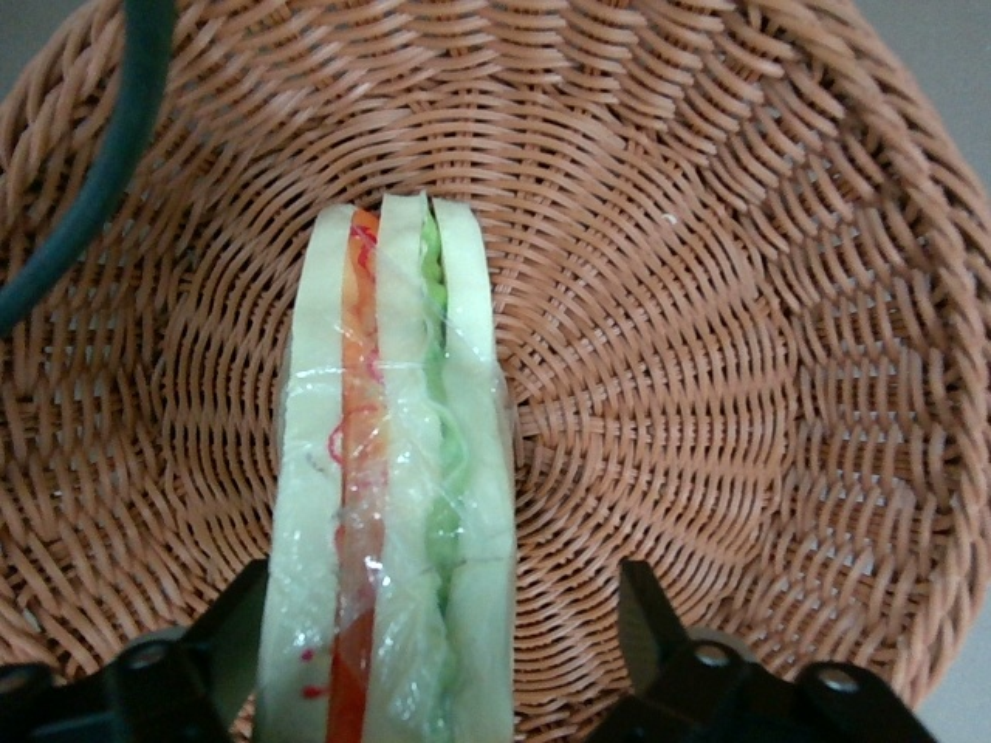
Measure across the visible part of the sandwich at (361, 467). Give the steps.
Actual span ≈ 5.0 cm
Edge pixels: (278, 467), (511, 469)
Span in the image = √((511 - 278)² + (469 - 467)²) = 233 px
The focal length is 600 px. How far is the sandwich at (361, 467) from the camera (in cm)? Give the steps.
Distance from the camera = focal length × actual span / span in the image = 600 × 5.0 / 233 = 12.9 cm
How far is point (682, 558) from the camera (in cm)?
20.7
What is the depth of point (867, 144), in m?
0.152
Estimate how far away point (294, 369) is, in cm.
13.9
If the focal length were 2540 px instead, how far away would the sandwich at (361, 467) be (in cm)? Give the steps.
Distance from the camera = focal length × actual span / span in the image = 2540 × 5.0 / 233 = 54.5 cm
